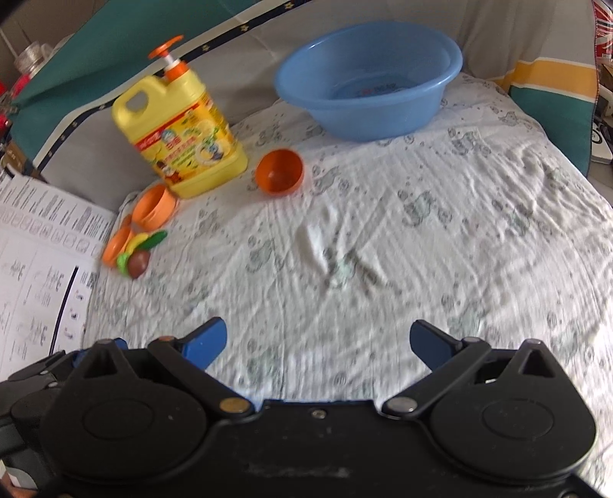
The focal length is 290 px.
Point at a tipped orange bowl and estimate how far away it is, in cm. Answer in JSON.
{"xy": [280, 172], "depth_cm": 37.8}
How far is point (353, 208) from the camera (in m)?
0.32
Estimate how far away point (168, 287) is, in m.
0.37
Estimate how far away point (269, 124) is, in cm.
46.7
